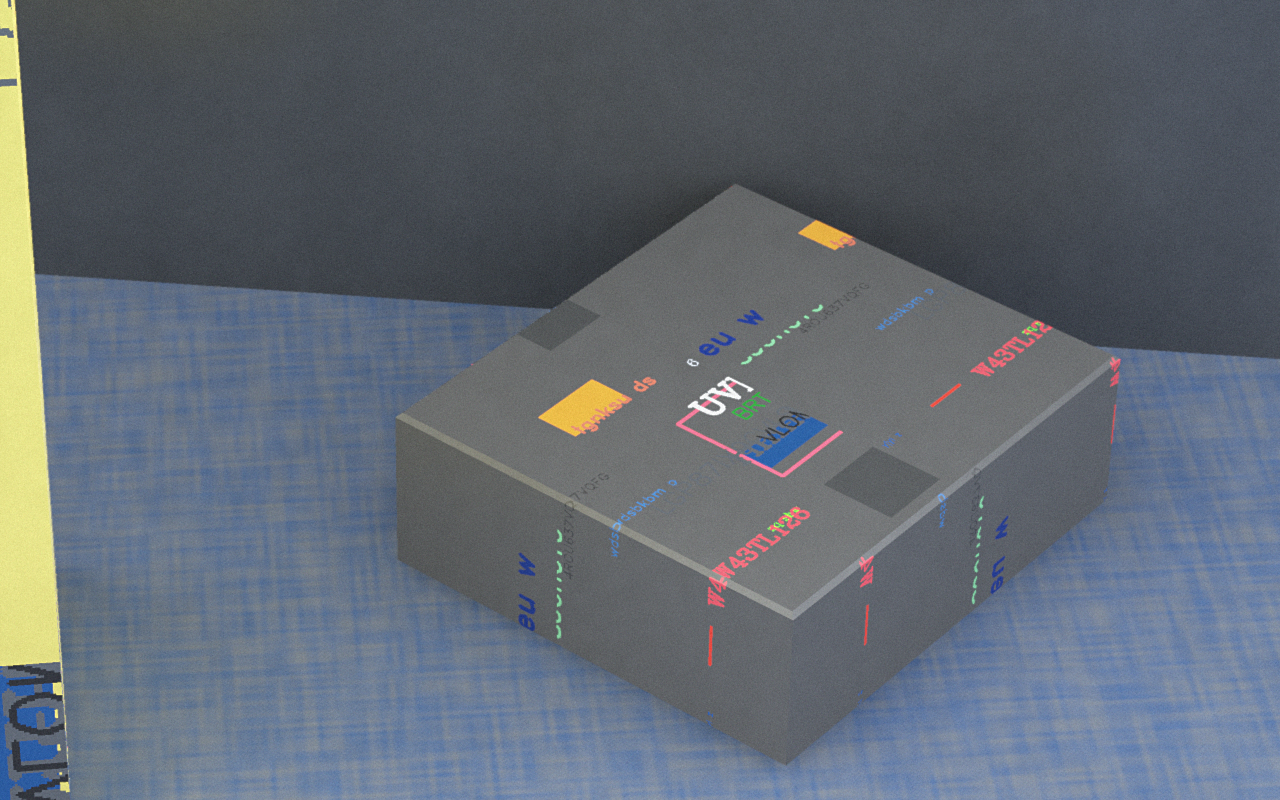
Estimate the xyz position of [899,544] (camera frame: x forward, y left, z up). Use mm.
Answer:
(680, -39, -22)

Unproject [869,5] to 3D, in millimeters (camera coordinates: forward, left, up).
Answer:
(733, -37, 64)

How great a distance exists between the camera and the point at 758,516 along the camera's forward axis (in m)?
0.68

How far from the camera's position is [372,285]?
775 mm

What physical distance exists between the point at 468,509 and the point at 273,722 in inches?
1.78

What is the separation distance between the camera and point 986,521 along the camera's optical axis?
27.58 inches

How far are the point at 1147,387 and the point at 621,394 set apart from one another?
0.340ft

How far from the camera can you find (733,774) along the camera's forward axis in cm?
67.8

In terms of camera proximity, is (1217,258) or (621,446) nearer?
(621,446)

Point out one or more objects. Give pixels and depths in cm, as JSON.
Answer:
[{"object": "box", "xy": [755, 467], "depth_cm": 69.0}]

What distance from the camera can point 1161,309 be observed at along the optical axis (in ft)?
2.50

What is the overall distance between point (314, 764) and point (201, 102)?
5.22 inches

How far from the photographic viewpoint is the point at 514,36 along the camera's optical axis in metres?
0.74

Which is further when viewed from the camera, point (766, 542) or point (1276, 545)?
point (1276, 545)

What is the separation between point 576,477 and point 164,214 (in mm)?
118

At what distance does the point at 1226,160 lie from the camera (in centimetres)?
74.4

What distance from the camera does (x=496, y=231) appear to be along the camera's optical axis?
0.77 meters
